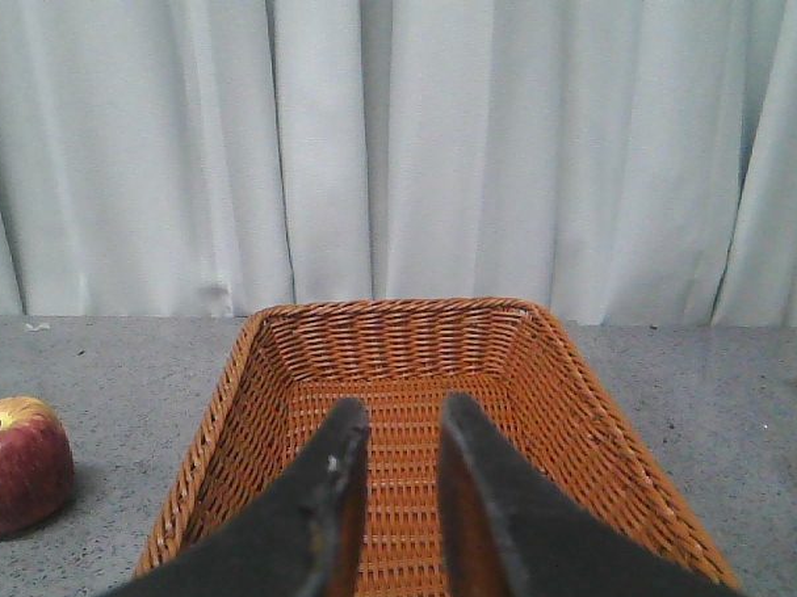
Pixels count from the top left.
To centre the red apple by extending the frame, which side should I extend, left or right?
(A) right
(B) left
B
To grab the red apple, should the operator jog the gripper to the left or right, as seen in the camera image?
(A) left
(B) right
A
